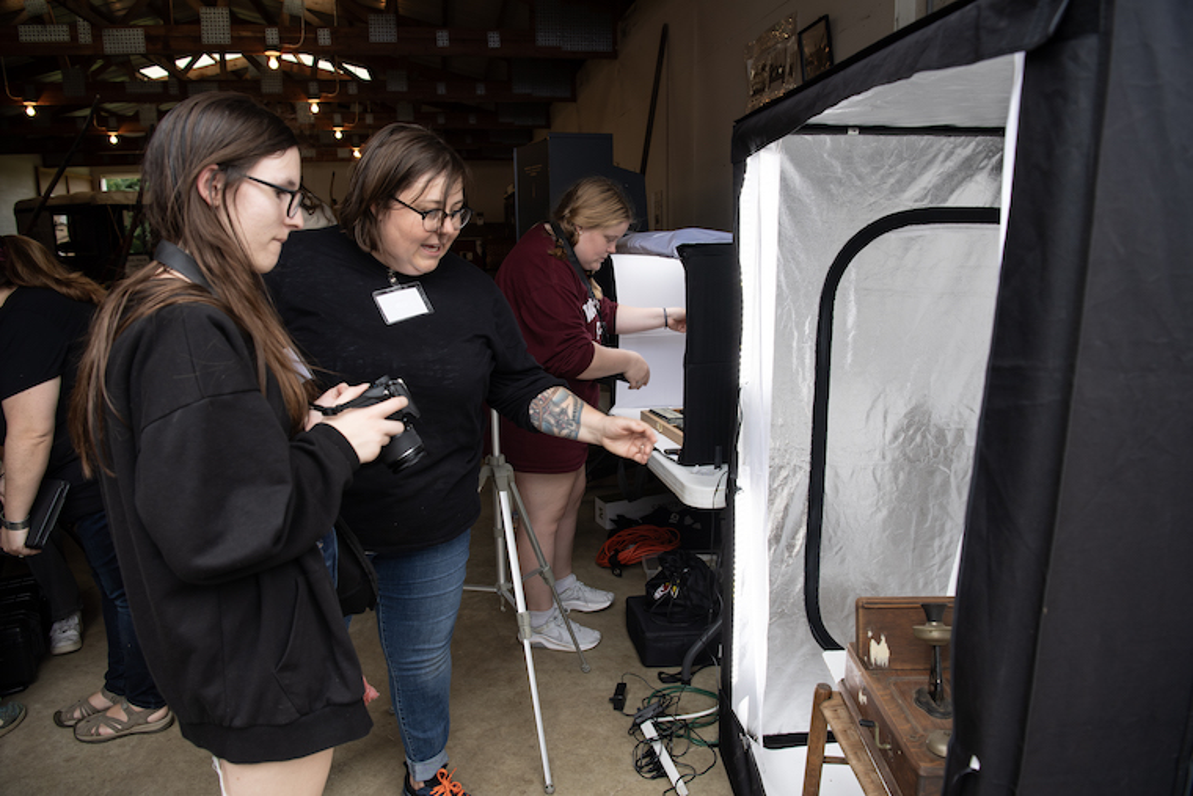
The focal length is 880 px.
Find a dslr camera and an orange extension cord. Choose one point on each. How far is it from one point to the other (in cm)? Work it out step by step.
Dslr camera: pixel (407, 415), depth ~ 131.5 cm
Orange extension cord: pixel (638, 544), depth ~ 322.3 cm
Difference across the image ~ 67.1 cm
Depth difference = 322.3 - 131.5 = 190.8 cm
Distance = sqrt(difference across the image**2 + depth difference**2) = sqrt(67.1**2 + 190.8**2) = 202.3 cm
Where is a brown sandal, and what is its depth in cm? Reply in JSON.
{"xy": [123, 724], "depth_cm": 226.6}
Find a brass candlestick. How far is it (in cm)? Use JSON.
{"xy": [936, 674], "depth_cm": 138.2}
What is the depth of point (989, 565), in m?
1.007
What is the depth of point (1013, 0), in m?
0.920
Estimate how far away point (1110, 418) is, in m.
0.932
